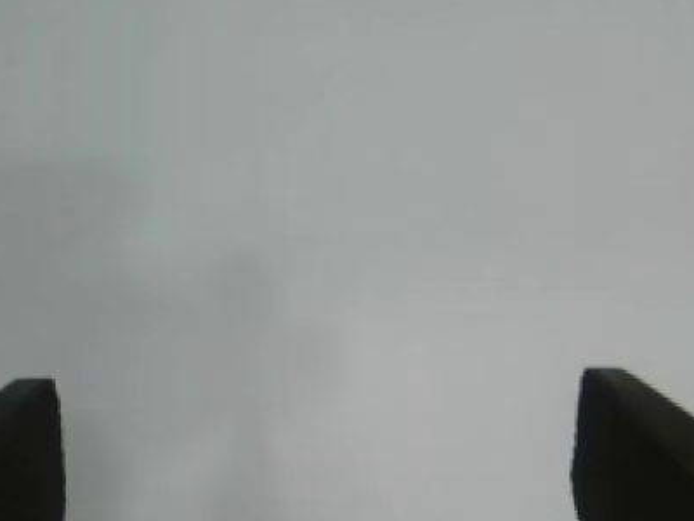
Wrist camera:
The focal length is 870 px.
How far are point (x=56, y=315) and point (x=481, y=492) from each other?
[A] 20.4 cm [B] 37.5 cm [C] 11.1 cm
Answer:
A
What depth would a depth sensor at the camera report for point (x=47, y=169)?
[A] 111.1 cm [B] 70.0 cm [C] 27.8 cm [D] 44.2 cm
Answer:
D
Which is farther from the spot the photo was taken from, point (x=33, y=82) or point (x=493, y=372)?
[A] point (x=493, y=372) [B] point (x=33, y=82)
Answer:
B
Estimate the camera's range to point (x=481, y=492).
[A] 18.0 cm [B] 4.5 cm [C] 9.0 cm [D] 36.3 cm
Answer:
D
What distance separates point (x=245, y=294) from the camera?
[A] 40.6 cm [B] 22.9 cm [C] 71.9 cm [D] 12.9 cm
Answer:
A
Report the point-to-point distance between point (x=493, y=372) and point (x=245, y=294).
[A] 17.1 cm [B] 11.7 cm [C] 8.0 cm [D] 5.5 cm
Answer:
B
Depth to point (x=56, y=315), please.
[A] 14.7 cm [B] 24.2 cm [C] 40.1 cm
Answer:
C
